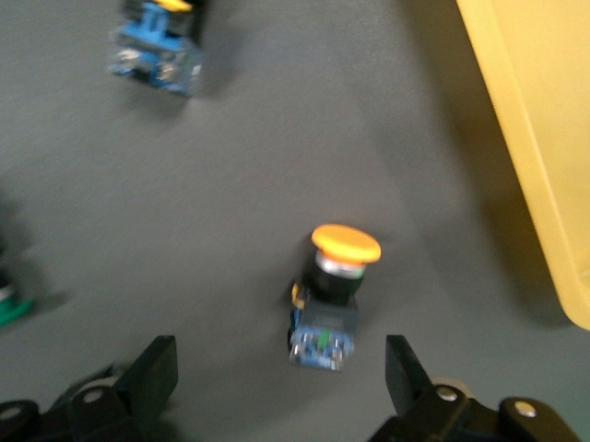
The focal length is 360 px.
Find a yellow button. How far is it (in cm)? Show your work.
Location: (345, 244)
Edge pixels: (311, 236), (380, 253)
Apparent span = √((380 − 311)² + (253 − 236)²) = 71 px
Physical span ≈ 3.9 cm
Distance = focal length × physical span ÷ apparent span = 360 × 3.9 ÷ 71 = 19.8 cm
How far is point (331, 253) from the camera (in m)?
0.19
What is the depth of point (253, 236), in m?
0.21
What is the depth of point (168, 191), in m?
0.20
